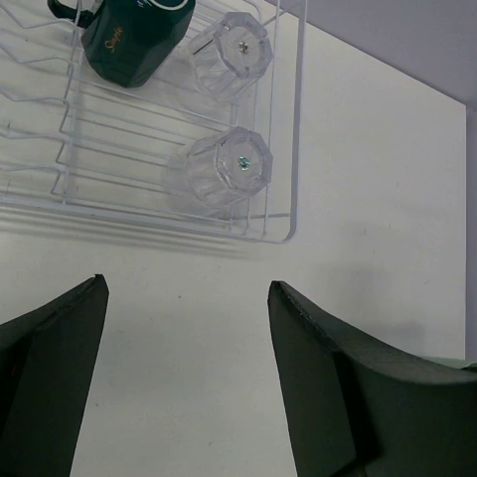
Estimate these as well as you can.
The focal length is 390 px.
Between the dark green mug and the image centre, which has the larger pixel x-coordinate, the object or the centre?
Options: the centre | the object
the centre

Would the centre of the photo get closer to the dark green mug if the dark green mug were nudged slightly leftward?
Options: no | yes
no

